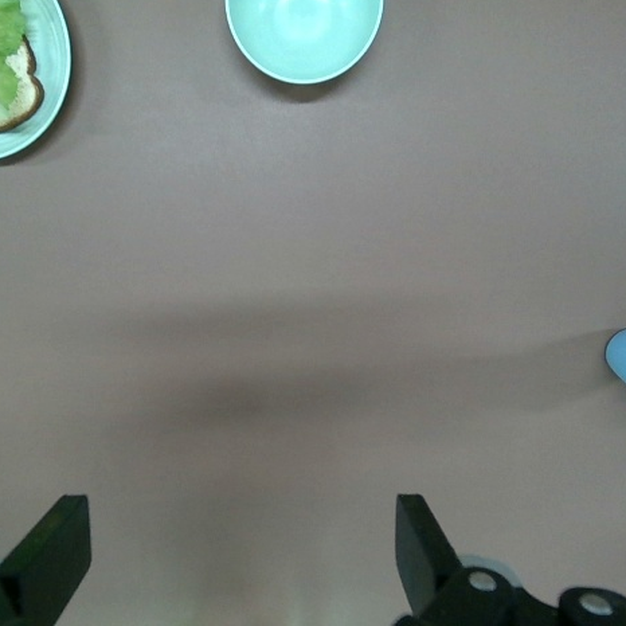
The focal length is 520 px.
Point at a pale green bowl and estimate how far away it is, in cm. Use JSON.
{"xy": [304, 28], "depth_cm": 48.3}
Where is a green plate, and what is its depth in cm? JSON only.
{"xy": [51, 75], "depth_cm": 48.3}
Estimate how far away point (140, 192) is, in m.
0.519
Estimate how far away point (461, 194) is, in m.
0.529
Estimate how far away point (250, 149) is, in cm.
51.3
